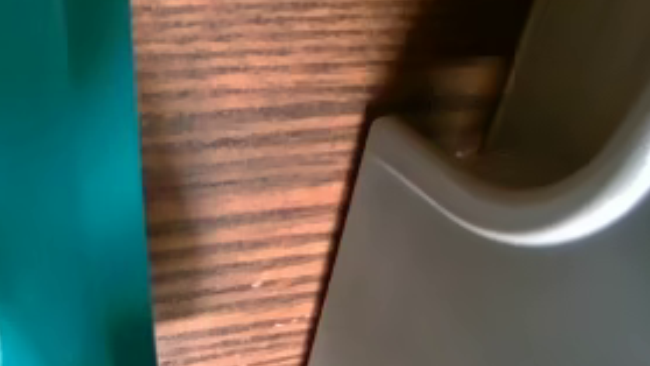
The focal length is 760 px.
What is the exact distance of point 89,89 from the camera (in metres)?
0.073

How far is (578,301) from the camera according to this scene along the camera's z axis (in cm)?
7.3

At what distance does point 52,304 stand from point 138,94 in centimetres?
2.8

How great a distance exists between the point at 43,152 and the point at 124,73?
0.012 meters

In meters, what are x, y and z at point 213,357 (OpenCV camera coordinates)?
(-0.016, 0.025, 0.109)

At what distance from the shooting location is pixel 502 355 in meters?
0.082

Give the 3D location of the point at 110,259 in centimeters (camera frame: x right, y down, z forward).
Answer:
(-2.5, 0.9, 8.6)

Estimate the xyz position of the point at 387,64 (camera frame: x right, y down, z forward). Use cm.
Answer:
(0.7, -1.4, 9.1)

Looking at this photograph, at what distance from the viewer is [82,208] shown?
80mm

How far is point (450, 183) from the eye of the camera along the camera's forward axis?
0.084 meters

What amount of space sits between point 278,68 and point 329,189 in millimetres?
21

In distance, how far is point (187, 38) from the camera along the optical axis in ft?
0.250

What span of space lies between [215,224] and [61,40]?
33 millimetres

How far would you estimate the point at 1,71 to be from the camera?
68 millimetres

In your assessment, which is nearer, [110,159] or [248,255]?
[110,159]

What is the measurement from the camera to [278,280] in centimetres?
10.5

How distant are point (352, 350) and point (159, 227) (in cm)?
3.4

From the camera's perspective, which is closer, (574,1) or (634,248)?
(634,248)

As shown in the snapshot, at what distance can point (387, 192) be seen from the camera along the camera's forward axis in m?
0.093
